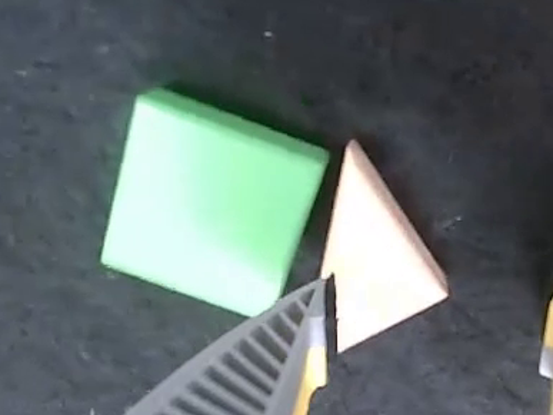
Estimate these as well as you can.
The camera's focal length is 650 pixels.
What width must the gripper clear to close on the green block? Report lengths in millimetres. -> 34 mm
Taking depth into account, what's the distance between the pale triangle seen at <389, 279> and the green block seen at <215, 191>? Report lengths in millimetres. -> 37 mm
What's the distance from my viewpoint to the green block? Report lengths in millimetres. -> 118 mm
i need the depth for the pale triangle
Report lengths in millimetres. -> 125 mm
